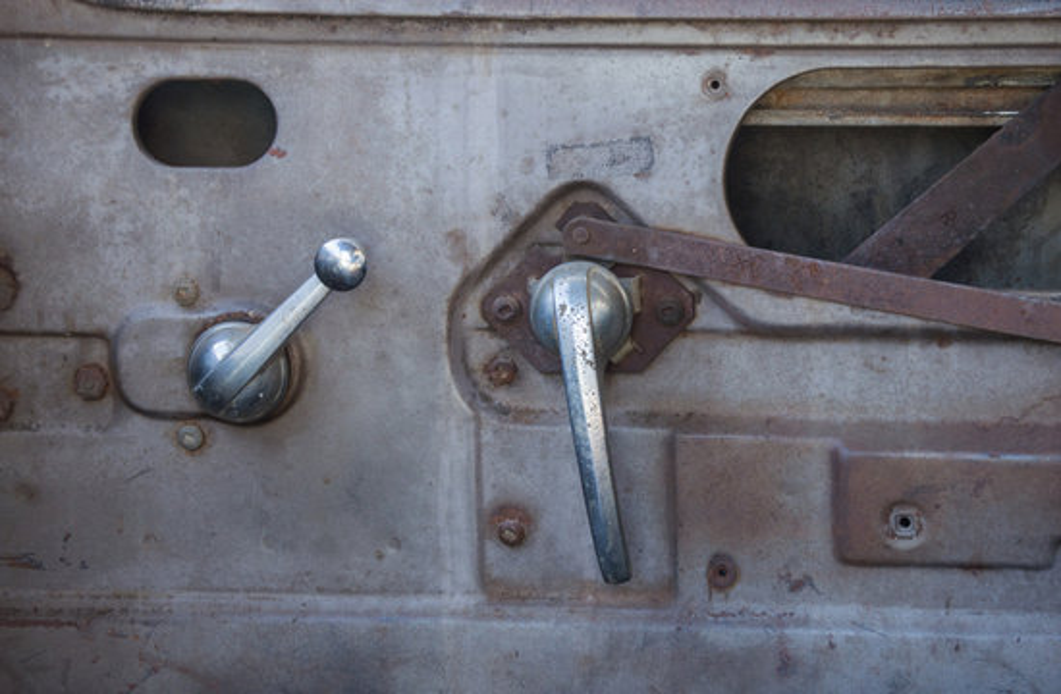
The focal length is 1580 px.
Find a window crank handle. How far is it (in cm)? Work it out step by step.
Position in the image: (259, 349)
Edge pixels: (203, 409), (357, 245)
Apparent size = √((357 - 203)² + (409 - 245)²) = 225 px
Real size ≈ 9.0 cm
Distance = focal length · real size / apparent size = 1580 · 9.0 / 225 = 63.2 cm
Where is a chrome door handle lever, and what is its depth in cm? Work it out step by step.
Position in the image: (585, 353)
Edge pixels: (577, 261), (612, 581)
Apparent size = √((612 - 577)² + (581 - 261)²) = 322 px
Real size ≈ 12.8 cm
Distance = focal length · real size / apparent size = 1580 · 12.8 / 322 = 62.8 cm
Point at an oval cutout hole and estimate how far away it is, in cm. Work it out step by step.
Position in the image: (205, 122)
Edge pixels: (136, 122), (274, 124)
Apparent size = √((274 - 136)² + (124 - 122)²) = 138 px
Real size ≈ 6.2 cm
Distance = focal length · real size / apparent size = 1580 · 6.2 / 138 = 71.0 cm
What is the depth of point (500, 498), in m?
0.675
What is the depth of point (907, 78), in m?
0.677
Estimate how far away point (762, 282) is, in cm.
66.1
